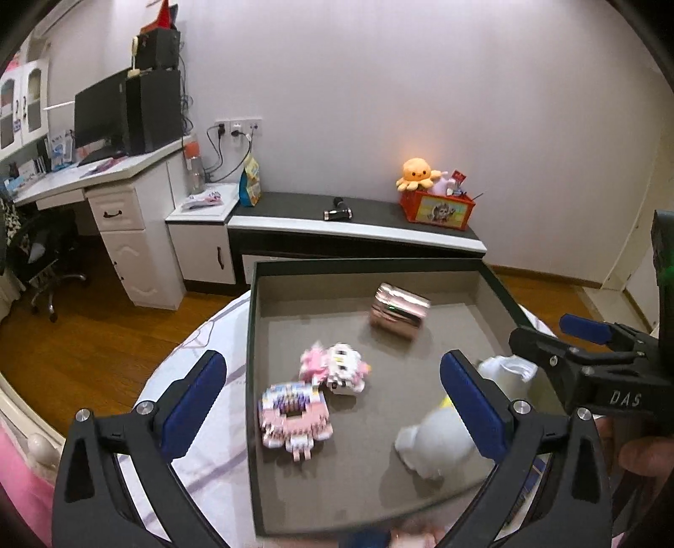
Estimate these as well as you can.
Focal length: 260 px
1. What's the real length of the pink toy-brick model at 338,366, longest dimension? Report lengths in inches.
2.2
